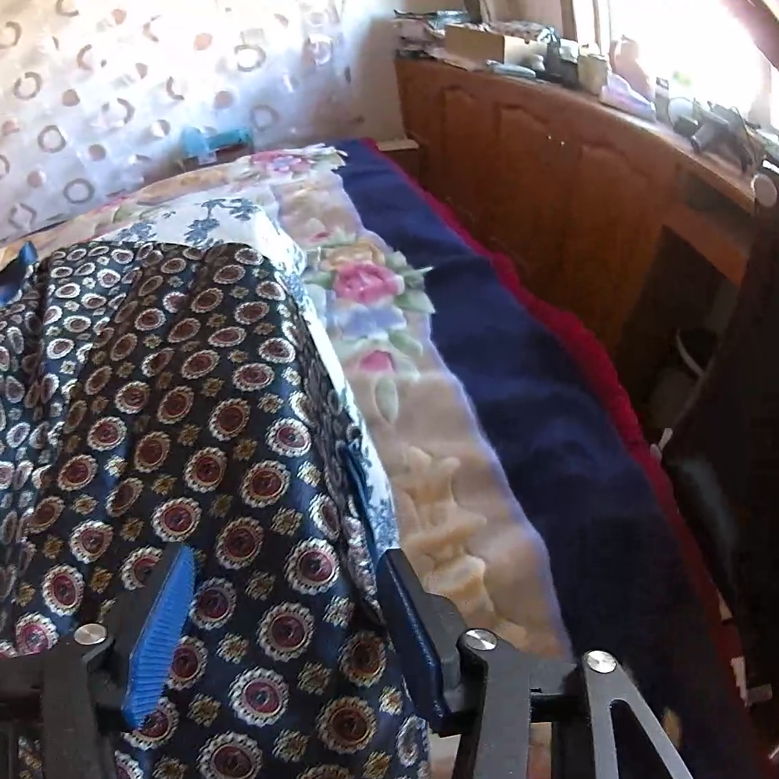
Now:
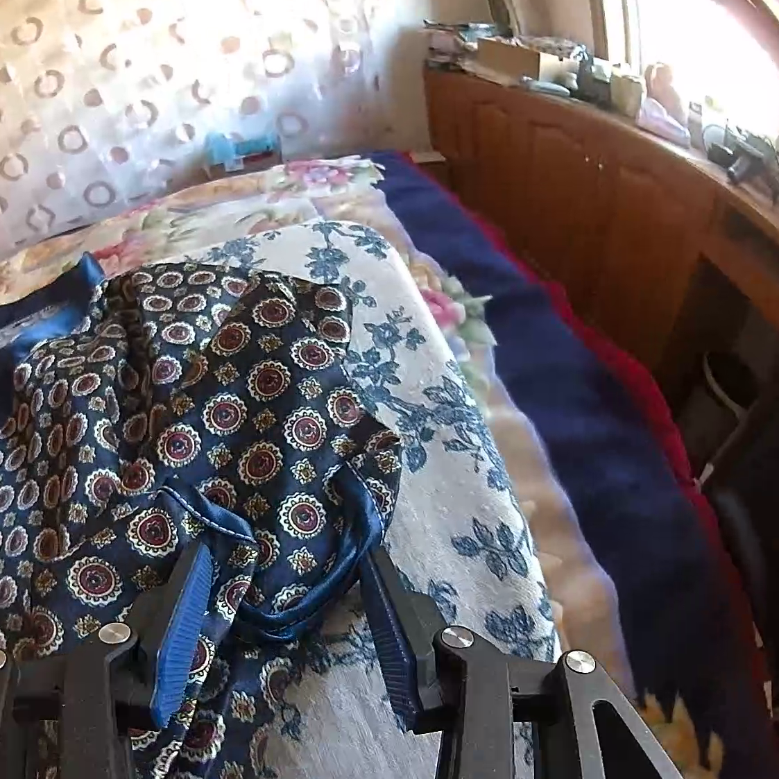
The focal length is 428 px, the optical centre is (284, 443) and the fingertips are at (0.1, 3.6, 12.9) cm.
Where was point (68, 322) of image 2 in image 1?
[6, 297]
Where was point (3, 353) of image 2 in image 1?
out of view
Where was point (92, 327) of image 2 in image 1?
[16, 295]
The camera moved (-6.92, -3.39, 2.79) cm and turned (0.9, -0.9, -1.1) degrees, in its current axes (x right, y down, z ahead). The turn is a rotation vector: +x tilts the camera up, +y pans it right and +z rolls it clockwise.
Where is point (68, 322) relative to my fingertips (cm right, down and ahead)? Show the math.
In image 1: (6, 297)
Lens distortion: too large to triangulate
Depth ≈ 22.9 cm
Right of the camera ≈ -13.1 cm
Down from the camera ≈ -7.3 cm
From the fingertips = (right, down, depth) - fingertips = (-13.1, -7.3, 22.9) - (0.1, 3.6, 12.9) = (-13.2, -10.9, 10.0) cm
Between the fingers? no
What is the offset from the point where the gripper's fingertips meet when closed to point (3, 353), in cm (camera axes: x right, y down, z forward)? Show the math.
In image 1: out of view, so can't triangulate
Depth ≈ 21.6 cm
Right of the camera ≈ -17.2 cm
Down from the camera ≈ -5.5 cm
From the fingertips = (right, down, depth) - fingertips = (-17.2, -5.5, 21.6) - (0.1, 3.6, 12.9) = (-17.3, -9.1, 8.7) cm
Between the fingers? no
